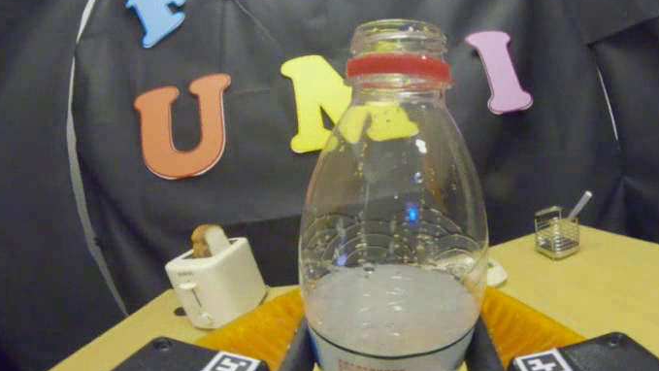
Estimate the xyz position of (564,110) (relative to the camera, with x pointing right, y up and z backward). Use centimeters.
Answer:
(71.7, 26.0, -76.0)

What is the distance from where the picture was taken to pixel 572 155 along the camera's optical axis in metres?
0.76

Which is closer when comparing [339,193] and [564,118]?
[339,193]

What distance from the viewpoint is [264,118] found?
793mm

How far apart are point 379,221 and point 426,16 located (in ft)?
3.14

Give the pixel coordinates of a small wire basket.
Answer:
(556,234)

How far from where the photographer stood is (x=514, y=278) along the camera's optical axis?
1.604 feet

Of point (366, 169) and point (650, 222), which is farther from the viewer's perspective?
point (650, 222)

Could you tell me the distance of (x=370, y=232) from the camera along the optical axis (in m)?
0.08

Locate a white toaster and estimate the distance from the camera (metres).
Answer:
(215, 283), 0.513 metres

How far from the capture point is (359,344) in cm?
8.3

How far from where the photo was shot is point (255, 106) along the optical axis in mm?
794

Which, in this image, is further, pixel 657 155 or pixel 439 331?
pixel 657 155

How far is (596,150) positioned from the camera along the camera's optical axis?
0.75m

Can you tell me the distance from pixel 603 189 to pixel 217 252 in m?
1.12

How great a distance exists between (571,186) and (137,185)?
128.2cm

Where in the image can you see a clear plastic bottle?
(393, 227)

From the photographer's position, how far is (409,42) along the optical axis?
0.270ft

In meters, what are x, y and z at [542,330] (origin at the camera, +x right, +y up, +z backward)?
(0.068, -0.060, -0.080)

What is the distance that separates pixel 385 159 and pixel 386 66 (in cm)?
3.1
